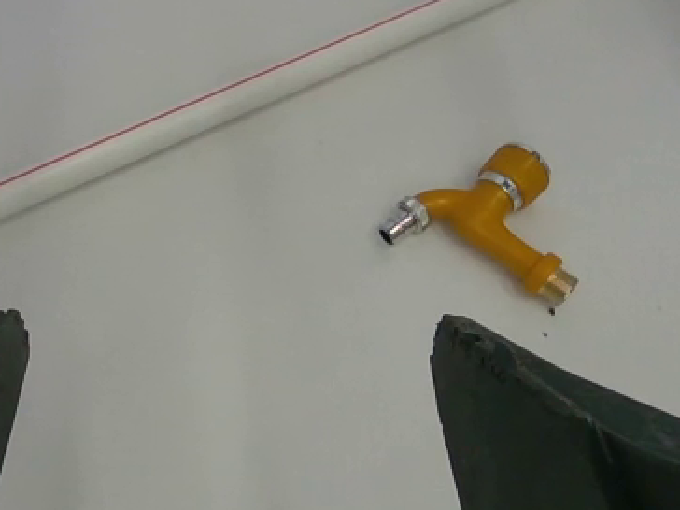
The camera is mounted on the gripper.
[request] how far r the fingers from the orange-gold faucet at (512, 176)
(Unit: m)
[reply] Approximately 0.345 m
